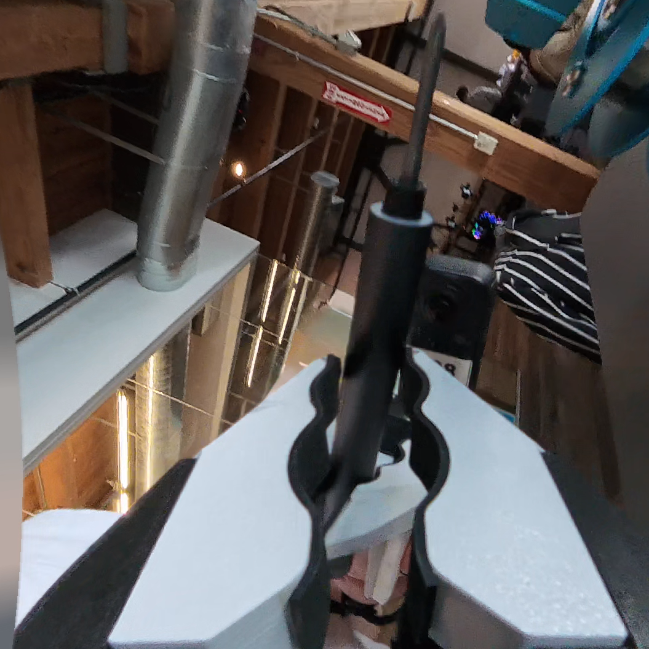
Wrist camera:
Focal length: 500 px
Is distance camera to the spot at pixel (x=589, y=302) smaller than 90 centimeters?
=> No
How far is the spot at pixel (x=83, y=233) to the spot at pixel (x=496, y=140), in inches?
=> Straight line: 110.7 inches.
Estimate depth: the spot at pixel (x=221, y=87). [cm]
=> The depth is 280.1 centimeters.
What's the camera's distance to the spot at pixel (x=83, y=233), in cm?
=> It's 373.6 centimeters away.
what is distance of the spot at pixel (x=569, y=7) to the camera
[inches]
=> Close to 5.6 inches.
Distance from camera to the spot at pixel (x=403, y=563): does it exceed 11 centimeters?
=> Yes
